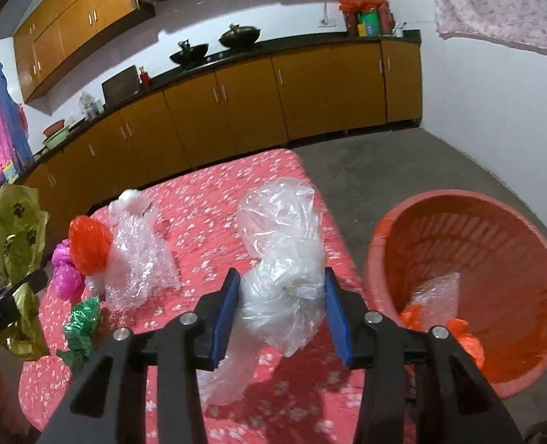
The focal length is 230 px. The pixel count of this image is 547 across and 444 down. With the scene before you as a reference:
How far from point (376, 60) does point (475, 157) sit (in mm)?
955

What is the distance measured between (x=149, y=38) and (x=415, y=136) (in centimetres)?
241.3

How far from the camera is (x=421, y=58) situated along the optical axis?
1.18 meters

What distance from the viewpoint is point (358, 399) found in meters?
0.12

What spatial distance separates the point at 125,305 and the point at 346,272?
236mm

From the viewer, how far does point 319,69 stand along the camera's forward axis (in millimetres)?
1287

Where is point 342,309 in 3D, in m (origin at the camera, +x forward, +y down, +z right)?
(0.084, 0.034, 0.027)

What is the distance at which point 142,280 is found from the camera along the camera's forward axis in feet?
0.71

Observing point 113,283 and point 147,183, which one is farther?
point 147,183

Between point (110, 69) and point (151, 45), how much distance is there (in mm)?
486

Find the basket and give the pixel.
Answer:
[510, 213]

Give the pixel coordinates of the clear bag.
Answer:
(283, 255)

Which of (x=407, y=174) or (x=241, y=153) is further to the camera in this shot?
(x=241, y=153)

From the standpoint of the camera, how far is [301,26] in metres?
1.46

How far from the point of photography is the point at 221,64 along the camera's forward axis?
1221mm

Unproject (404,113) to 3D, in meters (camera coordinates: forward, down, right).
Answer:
(1.494, -0.861, 1.033)

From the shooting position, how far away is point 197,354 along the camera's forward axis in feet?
0.21

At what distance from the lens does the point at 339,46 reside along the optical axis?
3.871ft

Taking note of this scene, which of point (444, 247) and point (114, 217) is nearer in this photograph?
point (444, 247)
